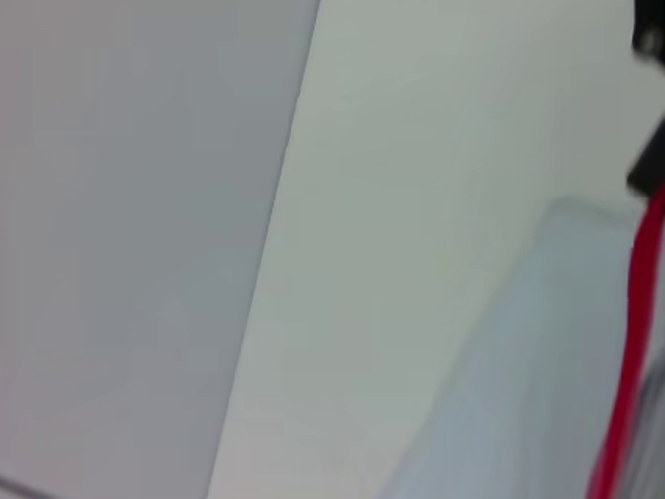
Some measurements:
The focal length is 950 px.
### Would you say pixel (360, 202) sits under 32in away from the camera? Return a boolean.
true

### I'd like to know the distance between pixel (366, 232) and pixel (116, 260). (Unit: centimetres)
11.4cm

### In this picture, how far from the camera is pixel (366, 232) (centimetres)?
42.7cm

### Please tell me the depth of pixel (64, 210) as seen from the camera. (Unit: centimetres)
41.4cm

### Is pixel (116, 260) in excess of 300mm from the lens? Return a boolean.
true

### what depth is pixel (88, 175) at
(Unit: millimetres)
423mm

